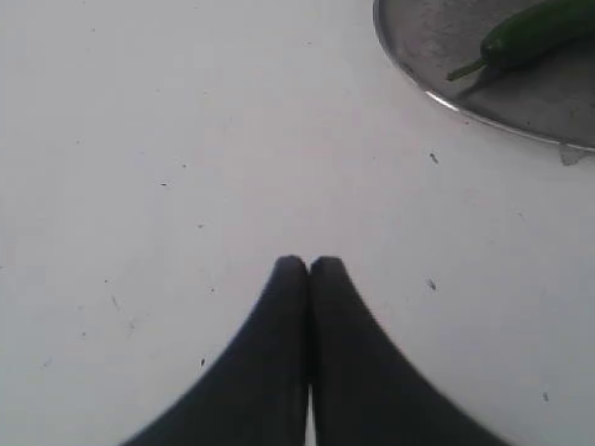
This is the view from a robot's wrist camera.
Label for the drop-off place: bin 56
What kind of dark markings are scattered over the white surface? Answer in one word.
Specks
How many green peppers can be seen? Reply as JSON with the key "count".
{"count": 1}
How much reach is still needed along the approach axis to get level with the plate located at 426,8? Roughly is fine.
31cm
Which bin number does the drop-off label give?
Bin 56
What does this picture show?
A dark gripper reaches over a white, marked surface, with a green chilli on a round metal plate in the top right corner.
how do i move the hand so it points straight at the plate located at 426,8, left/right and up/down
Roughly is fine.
8cm right, 1cm up
